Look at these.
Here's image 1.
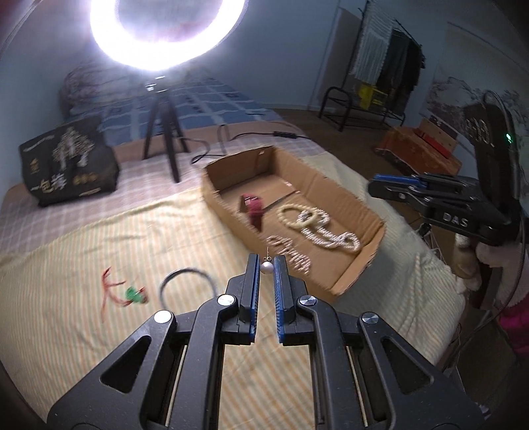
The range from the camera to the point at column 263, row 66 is 1.53 m.
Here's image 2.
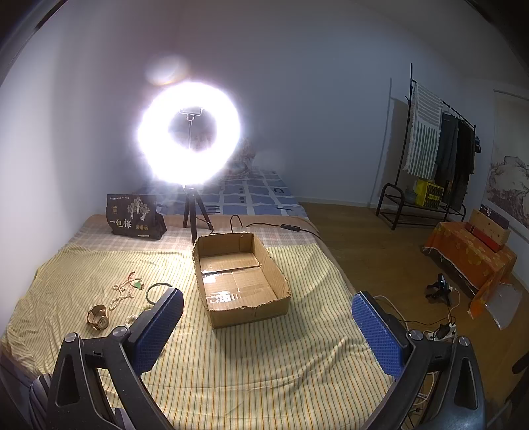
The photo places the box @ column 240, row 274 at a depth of 0.51 m.
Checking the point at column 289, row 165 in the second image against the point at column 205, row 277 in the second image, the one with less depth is the point at column 205, row 277 in the second image.
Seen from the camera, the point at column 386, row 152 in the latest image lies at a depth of 1.88 m.
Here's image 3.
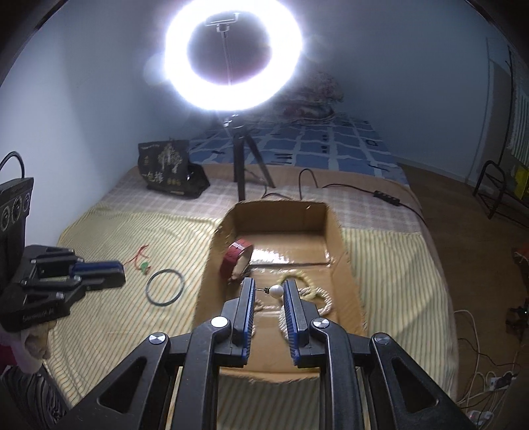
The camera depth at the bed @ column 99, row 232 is 0.41 m.
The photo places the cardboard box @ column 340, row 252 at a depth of 0.27 m.
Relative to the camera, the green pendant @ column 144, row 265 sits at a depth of 0.33 m.
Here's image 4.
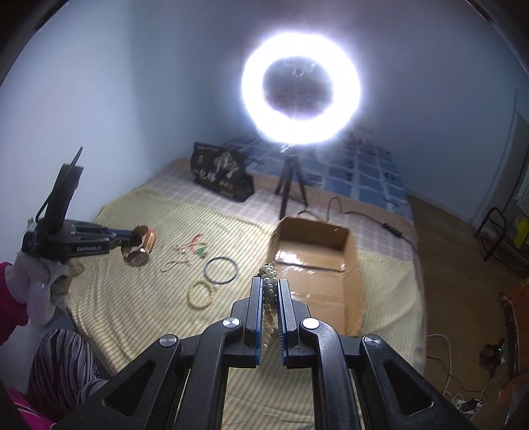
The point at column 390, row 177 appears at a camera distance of 0.94 m.
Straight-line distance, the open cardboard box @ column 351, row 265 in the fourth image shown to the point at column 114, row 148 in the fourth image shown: 0.79 m.
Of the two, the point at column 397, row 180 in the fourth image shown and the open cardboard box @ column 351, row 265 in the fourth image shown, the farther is the point at column 397, row 180 in the fourth image shown.
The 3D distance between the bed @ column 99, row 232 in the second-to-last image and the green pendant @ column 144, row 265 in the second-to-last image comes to 0.24 m.
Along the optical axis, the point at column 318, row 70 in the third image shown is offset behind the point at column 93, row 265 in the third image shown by 0.70 m.
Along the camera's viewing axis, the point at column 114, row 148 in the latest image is 0.50 m out.
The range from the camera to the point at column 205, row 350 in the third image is 0.06 m.
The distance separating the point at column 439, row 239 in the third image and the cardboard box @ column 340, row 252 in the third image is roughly 0.94 m.
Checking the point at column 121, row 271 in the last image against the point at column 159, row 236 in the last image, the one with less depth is the point at column 121, row 271 in the last image.
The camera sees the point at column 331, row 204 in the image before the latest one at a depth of 0.44 m.
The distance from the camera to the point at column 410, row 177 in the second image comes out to 1.80 m.
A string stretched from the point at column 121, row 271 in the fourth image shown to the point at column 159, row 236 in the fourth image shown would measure 0.14 m.
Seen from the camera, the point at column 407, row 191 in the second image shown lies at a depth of 1.69 m.
